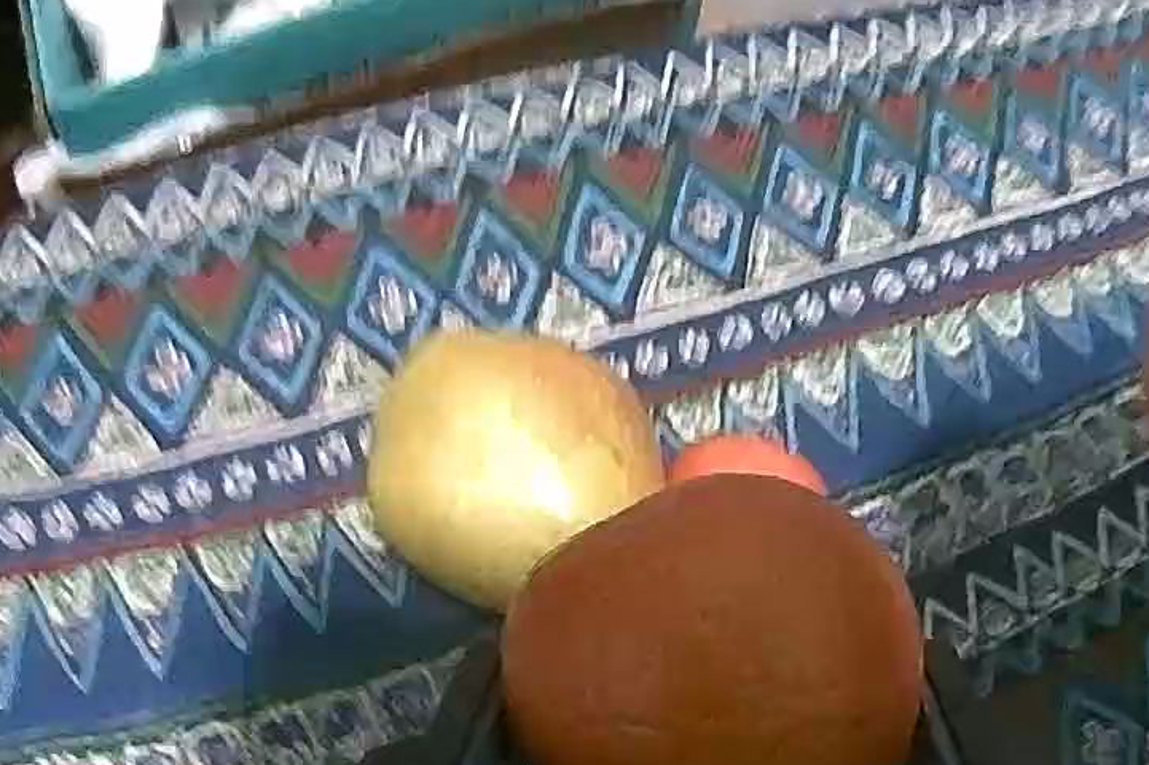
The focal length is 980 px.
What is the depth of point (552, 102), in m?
0.318
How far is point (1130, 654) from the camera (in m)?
0.273
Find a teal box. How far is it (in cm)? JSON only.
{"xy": [391, 34], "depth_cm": 41.0}
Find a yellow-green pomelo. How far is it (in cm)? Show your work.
Location: (507, 461)
Opposite edges: (380, 538), (607, 362)
Apparent size = sqrt((607 - 380)^2 + (538 - 362)^2) = 287 px
Real size ≈ 6.9 cm
Depth = focal length * real size / apparent size = 980 * 6.9 / 287 = 23.6 cm
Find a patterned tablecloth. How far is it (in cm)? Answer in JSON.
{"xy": [153, 448], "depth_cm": 25.3}
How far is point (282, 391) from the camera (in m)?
0.273
